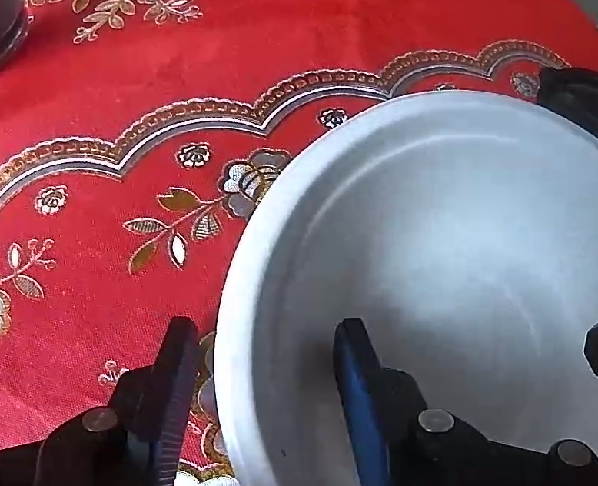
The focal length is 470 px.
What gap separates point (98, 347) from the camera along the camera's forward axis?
12.7 cm

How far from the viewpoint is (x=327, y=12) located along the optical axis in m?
0.189

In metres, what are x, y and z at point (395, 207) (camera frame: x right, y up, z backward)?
(0.026, 0.009, -0.124)

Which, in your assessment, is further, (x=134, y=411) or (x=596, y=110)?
(x=596, y=110)

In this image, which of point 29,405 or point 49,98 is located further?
point 49,98

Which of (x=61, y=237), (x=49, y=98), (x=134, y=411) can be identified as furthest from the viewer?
(x=49, y=98)

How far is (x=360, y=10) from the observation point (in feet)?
0.630

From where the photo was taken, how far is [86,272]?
13.6 cm

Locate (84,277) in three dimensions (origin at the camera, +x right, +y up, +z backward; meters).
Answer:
(-0.065, -0.011, -0.135)

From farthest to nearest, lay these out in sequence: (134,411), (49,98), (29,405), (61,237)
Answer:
(49,98) > (61,237) > (29,405) > (134,411)

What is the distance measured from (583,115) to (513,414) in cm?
12.4

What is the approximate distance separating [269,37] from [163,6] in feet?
0.168

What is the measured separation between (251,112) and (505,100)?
0.288 ft

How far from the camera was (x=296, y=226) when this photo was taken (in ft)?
0.337

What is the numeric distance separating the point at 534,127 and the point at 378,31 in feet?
0.313

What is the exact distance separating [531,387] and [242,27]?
0.172 metres

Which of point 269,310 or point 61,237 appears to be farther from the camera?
point 61,237

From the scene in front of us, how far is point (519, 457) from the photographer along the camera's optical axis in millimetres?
71

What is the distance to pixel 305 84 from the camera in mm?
172

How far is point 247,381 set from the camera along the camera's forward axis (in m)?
0.085

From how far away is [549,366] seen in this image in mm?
129

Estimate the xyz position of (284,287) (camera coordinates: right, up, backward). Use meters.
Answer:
(-0.003, -0.009, -0.101)

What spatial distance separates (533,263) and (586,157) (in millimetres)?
37
